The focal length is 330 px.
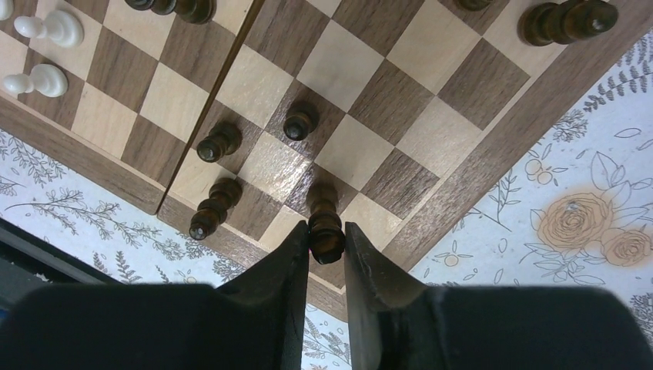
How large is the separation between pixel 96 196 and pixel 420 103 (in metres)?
0.218

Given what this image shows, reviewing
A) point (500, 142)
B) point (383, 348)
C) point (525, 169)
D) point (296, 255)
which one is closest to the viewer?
point (383, 348)

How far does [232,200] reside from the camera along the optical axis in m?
0.176

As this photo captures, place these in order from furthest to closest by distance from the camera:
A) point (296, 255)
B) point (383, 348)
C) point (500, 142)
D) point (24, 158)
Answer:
point (24, 158) → point (500, 142) → point (296, 255) → point (383, 348)

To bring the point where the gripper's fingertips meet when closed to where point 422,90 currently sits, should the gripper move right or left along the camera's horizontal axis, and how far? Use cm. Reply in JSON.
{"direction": "right", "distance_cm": 4.4}

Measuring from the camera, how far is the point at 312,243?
13.4 centimetres

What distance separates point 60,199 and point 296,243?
0.211 m

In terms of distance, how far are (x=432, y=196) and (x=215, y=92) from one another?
0.404 feet

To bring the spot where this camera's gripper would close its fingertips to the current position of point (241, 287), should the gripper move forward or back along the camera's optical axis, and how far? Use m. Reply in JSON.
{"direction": "back", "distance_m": 0.073}

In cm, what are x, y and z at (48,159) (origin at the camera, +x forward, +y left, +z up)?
(21.7, 18.5, 1.9)

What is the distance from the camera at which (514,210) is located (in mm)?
204

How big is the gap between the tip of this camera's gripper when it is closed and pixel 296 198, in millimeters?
41

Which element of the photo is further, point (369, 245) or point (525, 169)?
point (525, 169)

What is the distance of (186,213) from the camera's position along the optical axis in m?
0.194

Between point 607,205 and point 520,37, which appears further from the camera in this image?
point 607,205

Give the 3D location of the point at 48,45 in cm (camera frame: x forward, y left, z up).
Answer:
(16.2, 13.8, 7.0)

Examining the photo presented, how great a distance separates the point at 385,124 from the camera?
16.4 centimetres

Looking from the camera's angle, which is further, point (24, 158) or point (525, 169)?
point (24, 158)

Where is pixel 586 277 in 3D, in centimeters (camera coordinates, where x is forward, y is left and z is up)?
(21.9, -17.1, -5.9)

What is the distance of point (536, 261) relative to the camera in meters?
0.217

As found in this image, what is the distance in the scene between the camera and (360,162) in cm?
17.3

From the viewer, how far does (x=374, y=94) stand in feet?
0.520

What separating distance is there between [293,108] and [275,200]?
0.174 feet

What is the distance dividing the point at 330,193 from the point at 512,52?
0.107m

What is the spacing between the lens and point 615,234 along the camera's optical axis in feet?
0.673

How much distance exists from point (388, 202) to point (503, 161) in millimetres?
61

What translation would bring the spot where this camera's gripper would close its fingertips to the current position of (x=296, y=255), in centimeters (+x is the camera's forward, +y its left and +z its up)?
(-4.8, 0.9, -0.2)
